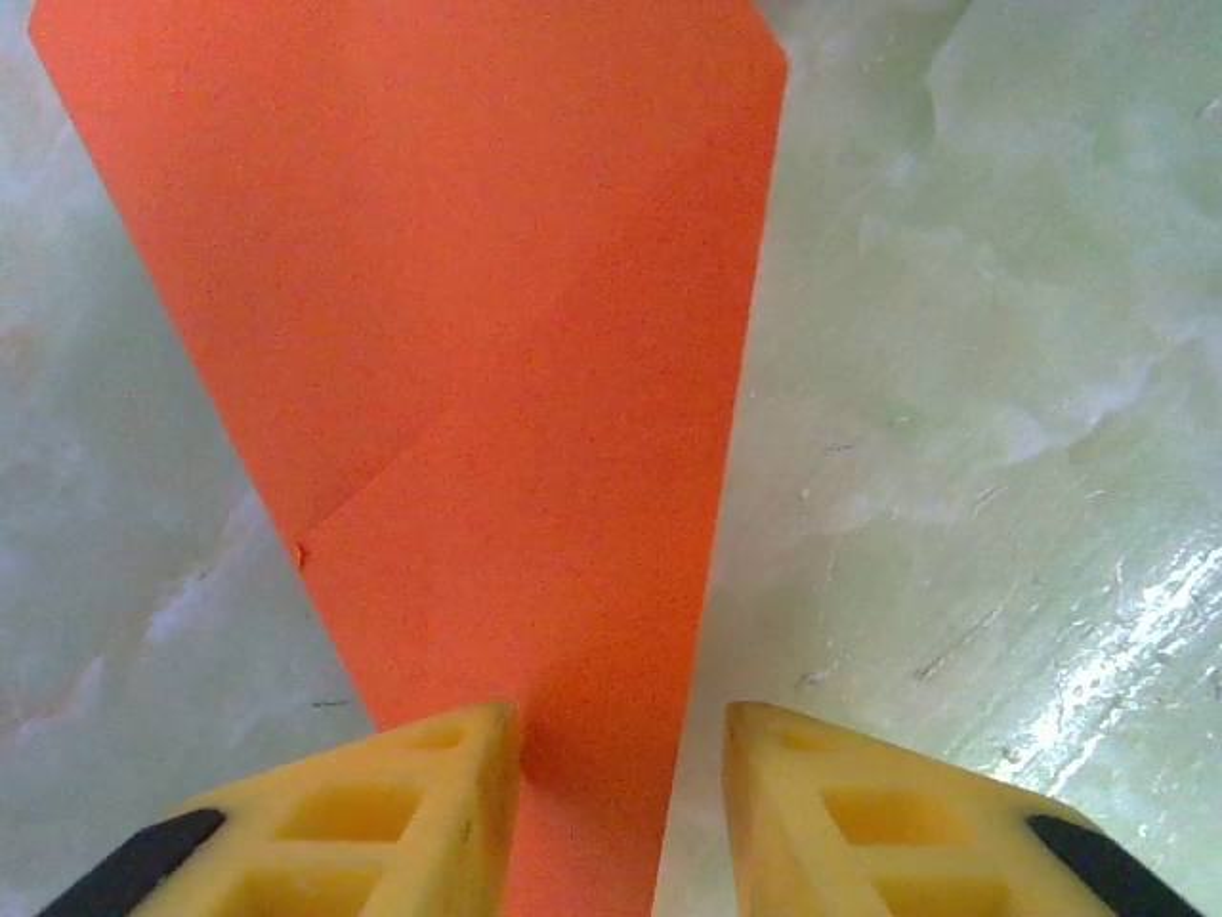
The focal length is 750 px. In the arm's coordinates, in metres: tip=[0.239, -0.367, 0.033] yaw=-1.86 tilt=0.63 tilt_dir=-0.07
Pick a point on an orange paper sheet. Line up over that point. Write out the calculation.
Orange paper sheet: at (447, 237)
Spot straight below the gripper: (627, 683)
Gap right in the image: about -0.030 m
Gap up in the image: about 0.065 m
Image right, in the arm's axes = (cos(yaw), sin(yaw)) = (cos(-1.86), sin(-1.86)) = (-0.285, -0.958)
Image up, in the arm's axes = (-sin(yaw), cos(yaw)) = (0.958, -0.285)
Move = gap right * image right + gap up * image up = -0.030 * (-0.285, -0.958) + 0.065 * (0.958, -0.285) = (0.071, 0.010) m
Goal = tip + move = (0.239, -0.367) + (0.071, 0.010) = (0.310, -0.357) m
Distance to move = sqrt(0.071^2 + 0.010^2) = 0.072 m
Lined up before moving (within 0.02 m)? 0.072 >= 0.02, so no
